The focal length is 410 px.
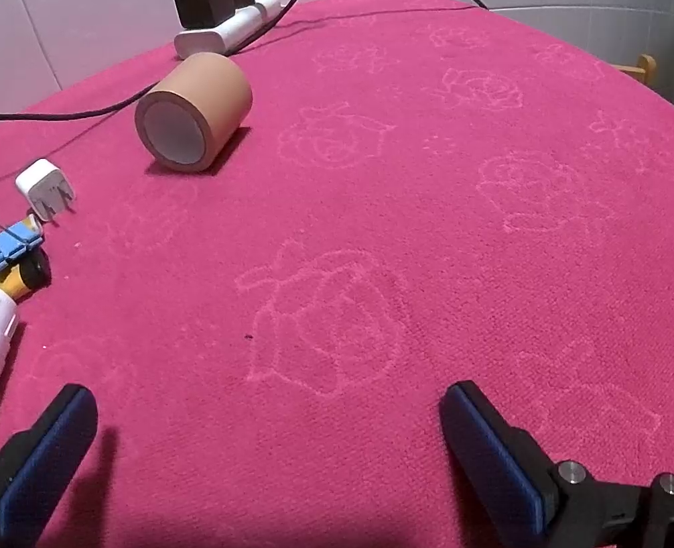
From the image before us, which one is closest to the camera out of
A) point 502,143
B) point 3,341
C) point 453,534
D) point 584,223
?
point 453,534

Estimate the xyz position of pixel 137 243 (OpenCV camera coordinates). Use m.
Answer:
(-0.093, -0.014, 0.177)

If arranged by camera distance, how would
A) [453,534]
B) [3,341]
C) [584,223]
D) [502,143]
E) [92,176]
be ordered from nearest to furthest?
[453,534], [3,341], [584,223], [502,143], [92,176]

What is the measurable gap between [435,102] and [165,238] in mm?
174

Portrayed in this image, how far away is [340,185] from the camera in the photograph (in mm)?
189

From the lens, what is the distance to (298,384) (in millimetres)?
130

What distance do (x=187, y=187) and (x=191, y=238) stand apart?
39mm

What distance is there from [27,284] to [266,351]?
12.3 centimetres

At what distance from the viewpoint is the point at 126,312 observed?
152 mm

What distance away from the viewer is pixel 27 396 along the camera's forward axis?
0.415ft

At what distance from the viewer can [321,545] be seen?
0.10 metres

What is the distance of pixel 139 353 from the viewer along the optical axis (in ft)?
0.46

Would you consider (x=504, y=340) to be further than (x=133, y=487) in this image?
Yes

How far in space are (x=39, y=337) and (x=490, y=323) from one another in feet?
0.60

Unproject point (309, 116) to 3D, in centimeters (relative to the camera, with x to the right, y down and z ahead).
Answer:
(-1.4, -9.3, 23.3)

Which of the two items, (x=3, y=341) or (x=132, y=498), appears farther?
(x=3, y=341)

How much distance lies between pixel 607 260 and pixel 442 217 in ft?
0.25

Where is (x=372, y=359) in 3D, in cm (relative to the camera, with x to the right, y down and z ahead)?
(1.2, 2.8, 13.3)

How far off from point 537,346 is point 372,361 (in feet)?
0.19

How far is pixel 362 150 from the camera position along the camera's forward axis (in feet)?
0.67

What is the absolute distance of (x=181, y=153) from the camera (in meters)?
0.20

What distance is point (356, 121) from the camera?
224mm
